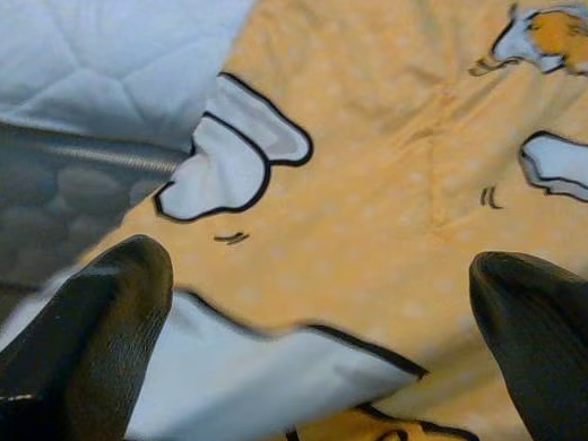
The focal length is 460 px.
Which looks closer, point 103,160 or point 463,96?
point 463,96

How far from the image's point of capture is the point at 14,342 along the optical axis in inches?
2.54

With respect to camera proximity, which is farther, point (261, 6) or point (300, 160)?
point (261, 6)

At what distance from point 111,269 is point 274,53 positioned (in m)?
0.35

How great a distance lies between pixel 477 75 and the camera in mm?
383

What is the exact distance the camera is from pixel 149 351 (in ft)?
0.31

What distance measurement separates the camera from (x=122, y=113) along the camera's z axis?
1.308 ft

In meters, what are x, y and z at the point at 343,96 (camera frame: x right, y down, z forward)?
(0.041, -0.102, 0.382)

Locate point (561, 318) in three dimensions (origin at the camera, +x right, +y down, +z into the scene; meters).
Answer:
(0.042, 0.015, 0.072)

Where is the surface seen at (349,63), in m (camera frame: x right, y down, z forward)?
(0.048, -0.134, 0.394)

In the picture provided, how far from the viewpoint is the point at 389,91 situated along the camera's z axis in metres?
0.38

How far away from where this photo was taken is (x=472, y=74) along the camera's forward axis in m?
0.39

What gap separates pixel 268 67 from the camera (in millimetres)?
390

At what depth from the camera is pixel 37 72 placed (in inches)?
15.26

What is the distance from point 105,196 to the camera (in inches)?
17.70

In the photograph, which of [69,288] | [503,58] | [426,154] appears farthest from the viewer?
[503,58]

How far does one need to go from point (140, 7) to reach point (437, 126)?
11.15 inches

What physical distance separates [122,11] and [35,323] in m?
0.41

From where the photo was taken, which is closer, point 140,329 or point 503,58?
point 140,329

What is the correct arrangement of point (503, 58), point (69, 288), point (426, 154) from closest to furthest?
1. point (69, 288)
2. point (426, 154)
3. point (503, 58)

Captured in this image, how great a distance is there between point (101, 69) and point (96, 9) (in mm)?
61

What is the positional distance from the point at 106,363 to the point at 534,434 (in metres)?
0.08

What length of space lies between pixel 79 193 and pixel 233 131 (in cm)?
18.5
